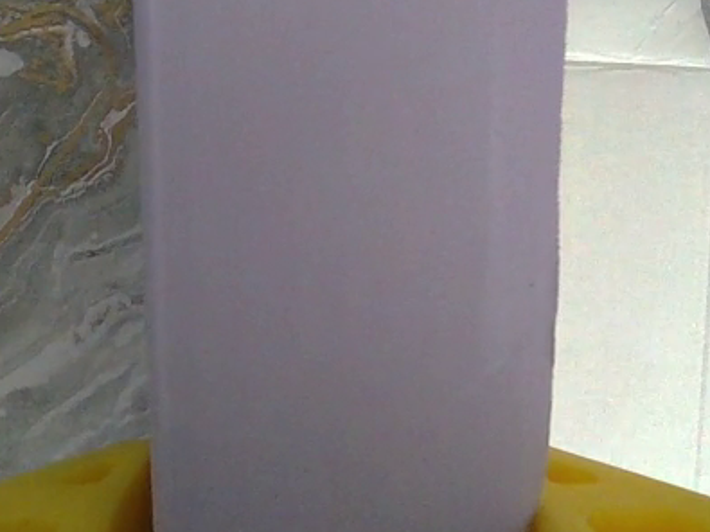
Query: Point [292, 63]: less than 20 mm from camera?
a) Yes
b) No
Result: b) No
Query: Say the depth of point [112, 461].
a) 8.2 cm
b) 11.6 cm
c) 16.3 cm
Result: a) 8.2 cm
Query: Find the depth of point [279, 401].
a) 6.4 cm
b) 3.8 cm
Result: a) 6.4 cm
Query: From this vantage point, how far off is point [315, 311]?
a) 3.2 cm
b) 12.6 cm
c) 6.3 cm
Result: c) 6.3 cm
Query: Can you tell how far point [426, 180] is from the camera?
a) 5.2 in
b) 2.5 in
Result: b) 2.5 in
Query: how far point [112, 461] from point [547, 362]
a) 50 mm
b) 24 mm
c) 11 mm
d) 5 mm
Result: a) 50 mm
